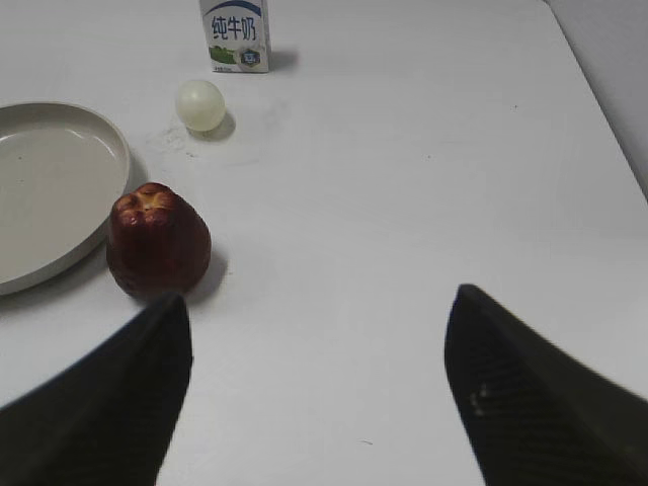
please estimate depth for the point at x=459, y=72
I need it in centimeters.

I'd say 56.4 cm.

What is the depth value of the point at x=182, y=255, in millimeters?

Looks like 359 mm.

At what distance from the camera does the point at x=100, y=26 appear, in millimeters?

Roughly 656 mm.

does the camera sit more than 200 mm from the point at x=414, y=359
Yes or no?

yes

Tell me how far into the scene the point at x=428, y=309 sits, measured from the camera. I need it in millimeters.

379 mm or so.

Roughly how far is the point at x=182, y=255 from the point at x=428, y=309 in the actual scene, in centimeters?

~18.8 cm

